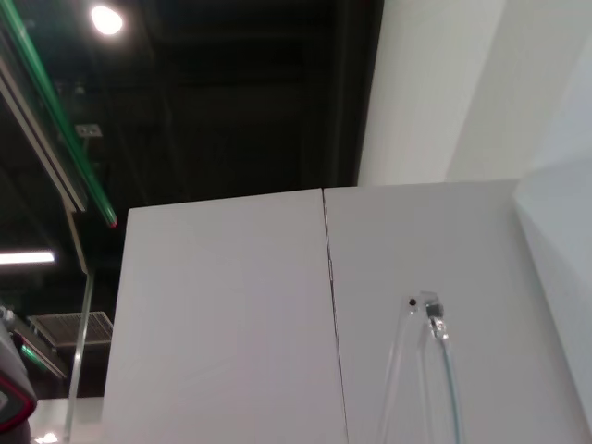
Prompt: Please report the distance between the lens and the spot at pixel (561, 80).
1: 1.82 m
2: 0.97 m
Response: 2

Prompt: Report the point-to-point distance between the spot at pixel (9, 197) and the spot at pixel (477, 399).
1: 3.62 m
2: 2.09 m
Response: 1

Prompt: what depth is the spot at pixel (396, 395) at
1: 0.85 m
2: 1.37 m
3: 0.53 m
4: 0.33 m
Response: 1

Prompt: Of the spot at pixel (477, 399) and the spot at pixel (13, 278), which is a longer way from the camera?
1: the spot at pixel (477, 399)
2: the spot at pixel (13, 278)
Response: 2

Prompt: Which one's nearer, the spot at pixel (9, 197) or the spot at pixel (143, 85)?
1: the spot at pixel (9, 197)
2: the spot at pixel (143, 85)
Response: 2

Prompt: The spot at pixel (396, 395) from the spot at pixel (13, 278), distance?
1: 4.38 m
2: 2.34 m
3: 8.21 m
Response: 1

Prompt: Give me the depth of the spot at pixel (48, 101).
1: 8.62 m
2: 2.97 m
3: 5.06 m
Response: 2

